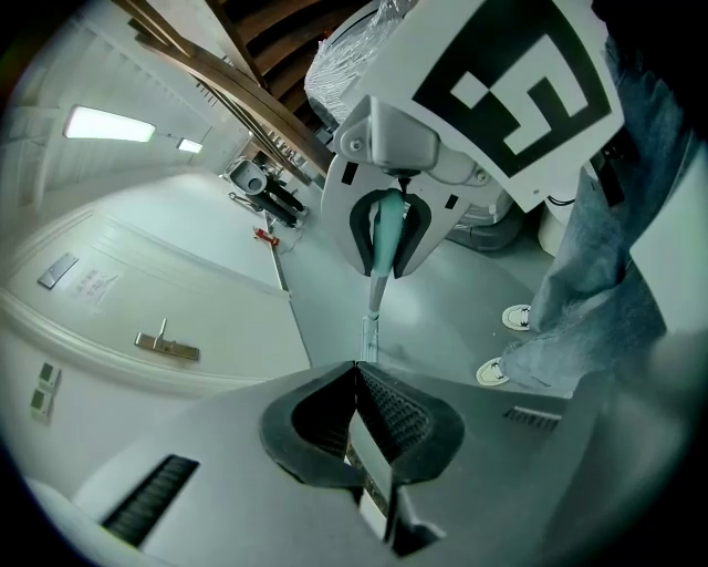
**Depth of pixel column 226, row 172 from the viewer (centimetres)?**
Roughly 164.1 centimetres.

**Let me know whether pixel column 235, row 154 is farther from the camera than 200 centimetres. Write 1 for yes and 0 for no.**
1

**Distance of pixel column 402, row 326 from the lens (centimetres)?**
104.0 centimetres from the camera.

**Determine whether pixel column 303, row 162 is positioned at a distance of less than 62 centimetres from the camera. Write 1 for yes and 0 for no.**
0

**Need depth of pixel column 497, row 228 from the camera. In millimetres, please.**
It's about 657 millimetres away.

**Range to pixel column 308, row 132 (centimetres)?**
Roughly 100.7 centimetres from the viewpoint.

